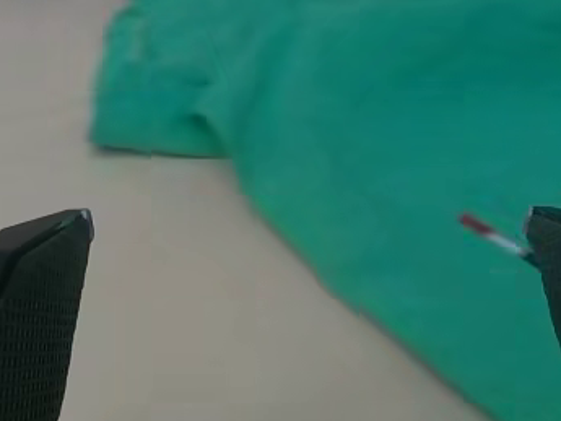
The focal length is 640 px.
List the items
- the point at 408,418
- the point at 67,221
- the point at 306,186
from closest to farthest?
the point at 67,221 < the point at 408,418 < the point at 306,186

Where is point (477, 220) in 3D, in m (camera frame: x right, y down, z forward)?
(0.061, 0.003, 0.203)

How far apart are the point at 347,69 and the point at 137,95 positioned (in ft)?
0.303

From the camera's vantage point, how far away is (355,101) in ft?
0.806

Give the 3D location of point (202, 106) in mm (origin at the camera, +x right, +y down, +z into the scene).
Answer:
(-31, -42, 254)

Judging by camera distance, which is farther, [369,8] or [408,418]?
[369,8]

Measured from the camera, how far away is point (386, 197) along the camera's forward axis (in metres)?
0.216

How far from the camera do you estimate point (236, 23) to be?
320 mm

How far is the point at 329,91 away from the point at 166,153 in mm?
76

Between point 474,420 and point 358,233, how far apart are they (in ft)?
0.223

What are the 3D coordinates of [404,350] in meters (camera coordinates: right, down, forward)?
(0.033, 0.038, 0.178)

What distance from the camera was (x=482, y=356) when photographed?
0.552 feet

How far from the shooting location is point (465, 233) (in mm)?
199

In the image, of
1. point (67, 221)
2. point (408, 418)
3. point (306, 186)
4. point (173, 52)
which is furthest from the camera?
point (173, 52)

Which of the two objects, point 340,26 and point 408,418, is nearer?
point 408,418

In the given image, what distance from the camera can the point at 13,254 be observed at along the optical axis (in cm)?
7.5

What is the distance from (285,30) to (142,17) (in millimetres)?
129

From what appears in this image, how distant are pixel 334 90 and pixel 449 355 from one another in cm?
11.7

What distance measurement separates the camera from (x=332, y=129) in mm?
240

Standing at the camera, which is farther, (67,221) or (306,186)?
(306,186)

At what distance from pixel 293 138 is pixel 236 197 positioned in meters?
0.031

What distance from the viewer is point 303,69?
0.255 metres

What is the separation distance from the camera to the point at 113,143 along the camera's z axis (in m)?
0.280
